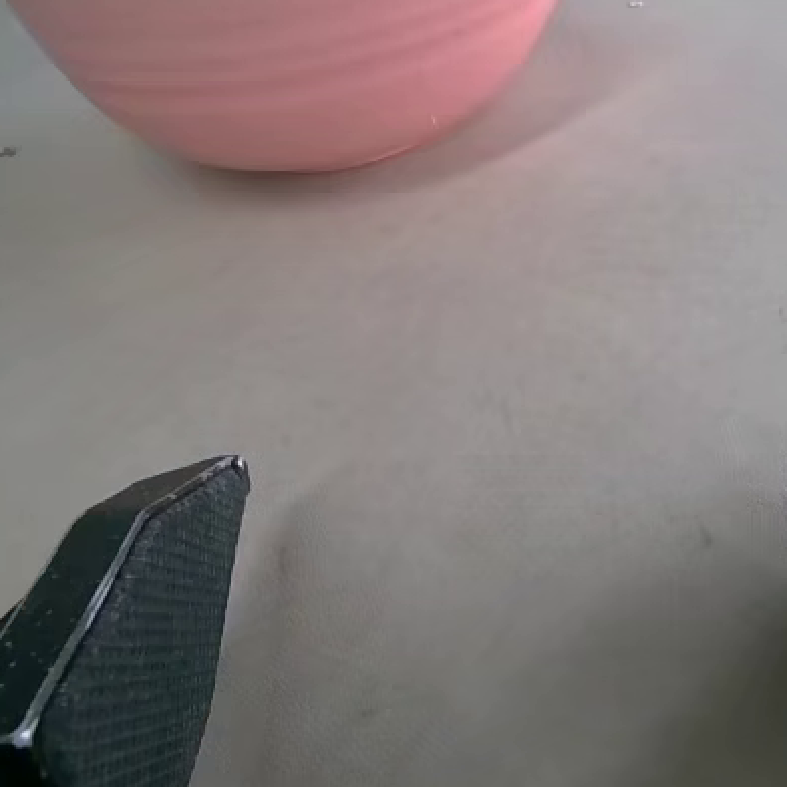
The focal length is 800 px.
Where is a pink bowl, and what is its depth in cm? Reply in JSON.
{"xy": [244, 51], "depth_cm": 14.5}
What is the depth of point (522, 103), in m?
0.201
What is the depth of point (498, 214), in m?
0.170
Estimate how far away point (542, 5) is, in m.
0.168
